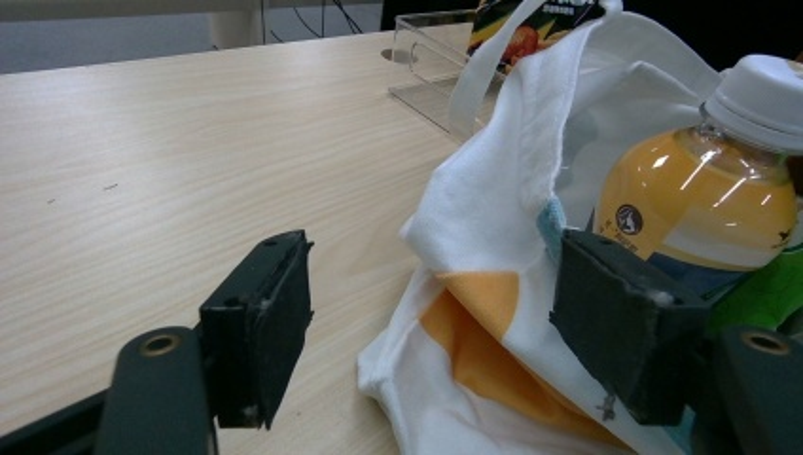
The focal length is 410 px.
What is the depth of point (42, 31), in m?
1.821
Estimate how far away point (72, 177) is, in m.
0.280
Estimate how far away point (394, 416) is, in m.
0.173
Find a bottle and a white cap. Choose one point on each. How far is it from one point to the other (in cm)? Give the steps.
Bottle: at (697, 207), depth ≈ 13.3 cm
White cap: at (754, 105), depth ≈ 12.0 cm
Gap across the image ≈ 3.0 cm
Depth gap = 13.3 - 12.0 = 1.3 cm
Straight-line distance = √(gap across the image² + depth gap²) = √(3.0² + 1.3²) = 3.3 cm
